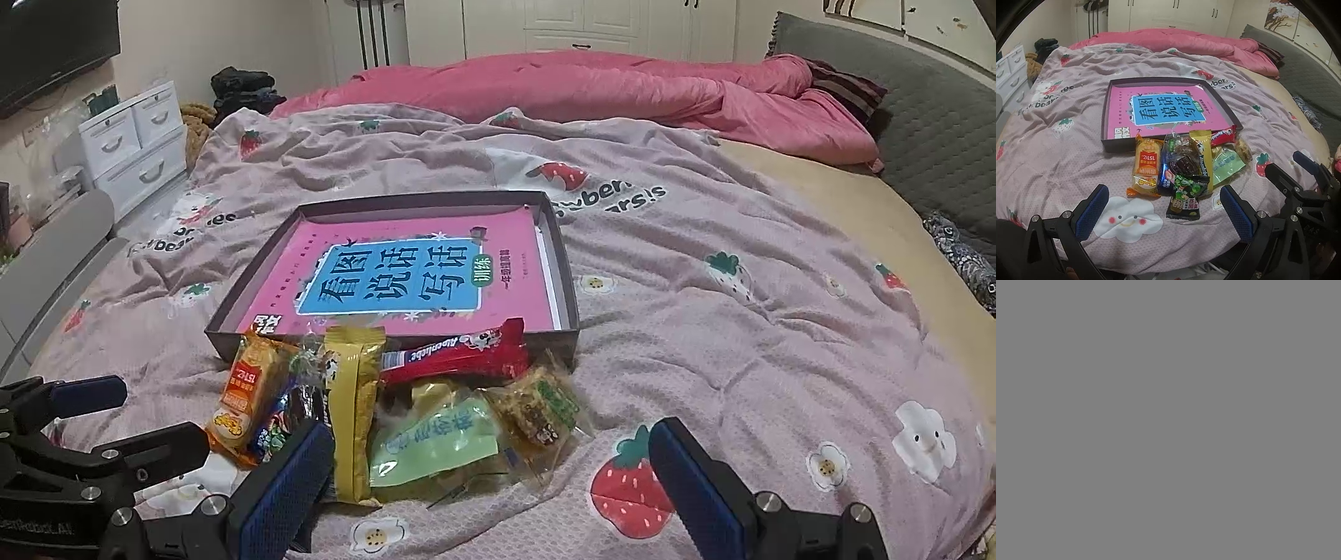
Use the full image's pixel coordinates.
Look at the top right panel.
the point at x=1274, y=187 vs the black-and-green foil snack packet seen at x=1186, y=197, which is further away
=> The point at x=1274, y=187.
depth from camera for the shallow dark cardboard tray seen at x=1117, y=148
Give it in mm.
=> 217 mm.
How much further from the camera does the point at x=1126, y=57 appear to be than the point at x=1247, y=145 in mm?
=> 197 mm.
